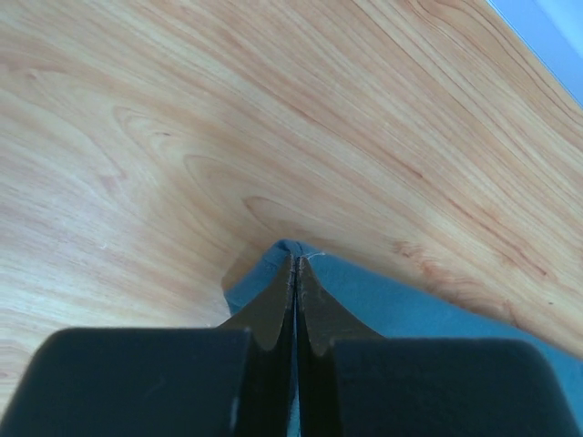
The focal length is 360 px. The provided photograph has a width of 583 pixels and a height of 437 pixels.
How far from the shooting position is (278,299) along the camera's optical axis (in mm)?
99

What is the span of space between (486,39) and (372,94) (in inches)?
2.88

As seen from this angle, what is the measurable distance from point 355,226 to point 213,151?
7.8 cm

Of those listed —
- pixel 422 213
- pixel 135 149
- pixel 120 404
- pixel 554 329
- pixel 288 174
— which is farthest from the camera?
pixel 554 329

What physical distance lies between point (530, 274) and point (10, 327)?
0.279 m

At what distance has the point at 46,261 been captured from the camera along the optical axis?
0.457 ft

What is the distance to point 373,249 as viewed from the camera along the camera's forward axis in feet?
0.610

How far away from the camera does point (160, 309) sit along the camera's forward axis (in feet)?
0.516

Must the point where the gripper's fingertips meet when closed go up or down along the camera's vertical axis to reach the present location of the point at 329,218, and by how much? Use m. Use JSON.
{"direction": "up", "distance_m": 0.021}

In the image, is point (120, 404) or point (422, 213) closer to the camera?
point (120, 404)

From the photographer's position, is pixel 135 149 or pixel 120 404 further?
pixel 135 149

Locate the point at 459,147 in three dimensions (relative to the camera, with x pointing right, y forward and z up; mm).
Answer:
(87, 191, 40)

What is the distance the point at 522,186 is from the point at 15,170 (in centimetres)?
25.2

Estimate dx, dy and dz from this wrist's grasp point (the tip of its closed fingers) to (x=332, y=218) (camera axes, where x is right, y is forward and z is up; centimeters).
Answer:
(1.8, 2.6, 2.2)

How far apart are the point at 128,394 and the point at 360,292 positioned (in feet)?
0.541

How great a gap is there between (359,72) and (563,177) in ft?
0.506

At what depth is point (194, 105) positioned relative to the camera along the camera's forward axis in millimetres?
145

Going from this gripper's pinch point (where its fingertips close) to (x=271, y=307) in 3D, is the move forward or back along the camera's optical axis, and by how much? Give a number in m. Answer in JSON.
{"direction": "back", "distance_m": 0.056}

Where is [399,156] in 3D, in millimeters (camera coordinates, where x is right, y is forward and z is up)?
(52, 180, 33)

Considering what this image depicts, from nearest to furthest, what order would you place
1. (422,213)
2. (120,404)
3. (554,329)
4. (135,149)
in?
(120,404)
(135,149)
(422,213)
(554,329)

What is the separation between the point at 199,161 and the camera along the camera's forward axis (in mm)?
150

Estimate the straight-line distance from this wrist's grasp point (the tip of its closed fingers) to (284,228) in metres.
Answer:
0.026

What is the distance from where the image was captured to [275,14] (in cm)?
14.8

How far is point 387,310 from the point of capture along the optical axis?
194mm

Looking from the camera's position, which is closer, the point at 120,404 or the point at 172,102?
the point at 120,404

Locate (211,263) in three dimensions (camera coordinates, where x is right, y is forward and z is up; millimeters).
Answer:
(-39, 161, -19)

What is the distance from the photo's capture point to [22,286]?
138 millimetres
